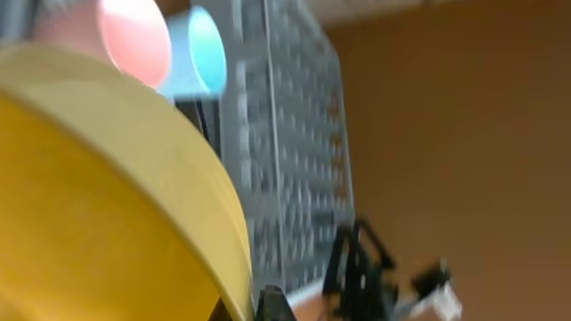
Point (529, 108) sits 101.7cm from the camera.
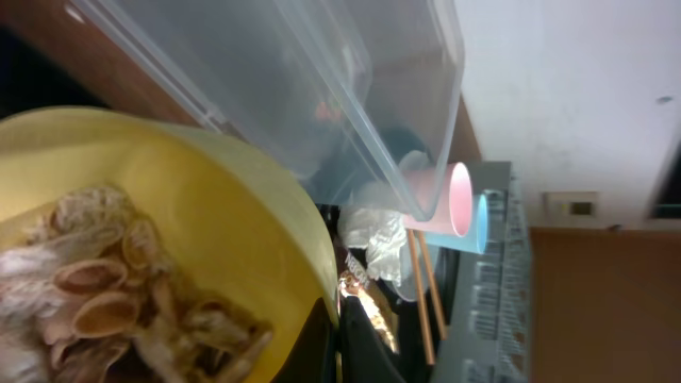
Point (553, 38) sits 57.3cm from the camera.
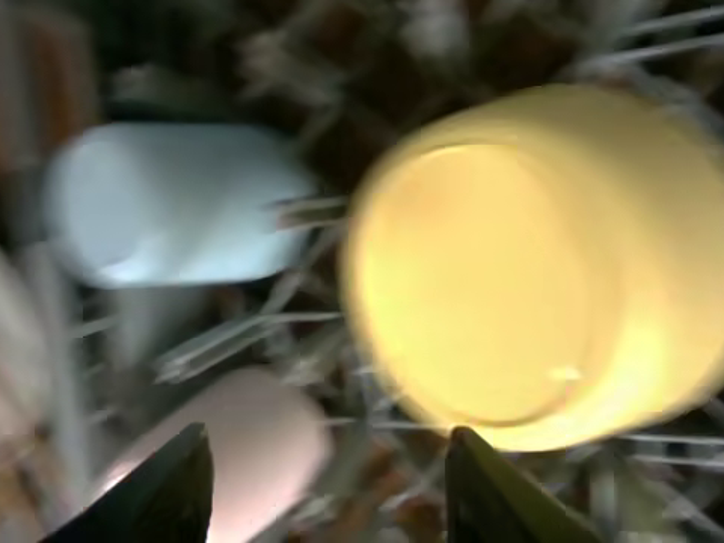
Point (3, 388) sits 32.9cm from the camera.
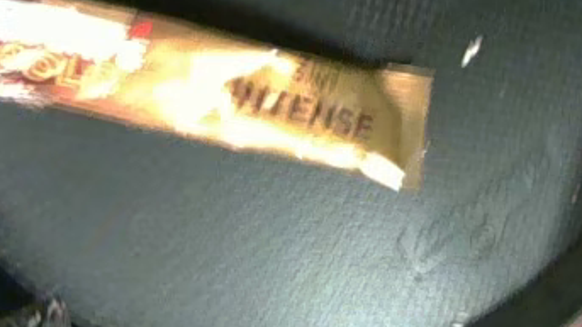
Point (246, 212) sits 22.0cm from the camera.
